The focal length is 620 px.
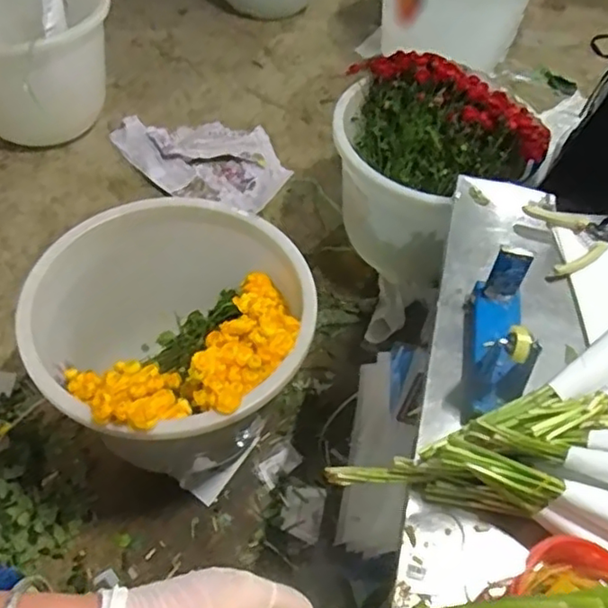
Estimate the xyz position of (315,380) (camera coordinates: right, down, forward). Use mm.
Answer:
(30, 206, 1668)

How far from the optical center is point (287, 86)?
2.543 meters

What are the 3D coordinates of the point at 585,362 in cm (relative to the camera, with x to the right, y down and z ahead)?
(33.8, 7.1, 74.4)

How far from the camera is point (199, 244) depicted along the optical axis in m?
1.466

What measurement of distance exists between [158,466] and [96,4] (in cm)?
141.0

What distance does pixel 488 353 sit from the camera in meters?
0.768

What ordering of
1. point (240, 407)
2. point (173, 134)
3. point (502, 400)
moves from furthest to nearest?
point (173, 134) → point (240, 407) → point (502, 400)

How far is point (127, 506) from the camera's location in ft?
4.765

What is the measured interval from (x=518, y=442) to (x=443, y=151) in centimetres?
120.3

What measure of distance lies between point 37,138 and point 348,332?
129.0 centimetres

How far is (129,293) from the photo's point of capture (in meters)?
1.485

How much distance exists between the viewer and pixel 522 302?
2.849ft

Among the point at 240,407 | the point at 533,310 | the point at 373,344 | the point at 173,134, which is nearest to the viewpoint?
the point at 533,310

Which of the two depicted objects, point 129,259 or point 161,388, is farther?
point 129,259

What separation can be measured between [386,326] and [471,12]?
4.454 feet

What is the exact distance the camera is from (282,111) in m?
2.387

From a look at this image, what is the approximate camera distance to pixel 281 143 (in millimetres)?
2317

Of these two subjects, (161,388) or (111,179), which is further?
(111,179)

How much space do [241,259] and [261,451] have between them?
478 mm

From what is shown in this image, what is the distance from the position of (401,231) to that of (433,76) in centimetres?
44.8

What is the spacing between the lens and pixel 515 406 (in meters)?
0.725

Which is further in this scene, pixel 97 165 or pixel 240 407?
pixel 97 165

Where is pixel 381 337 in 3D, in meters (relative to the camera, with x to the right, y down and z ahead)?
(0.208, 0.090, 1.665)
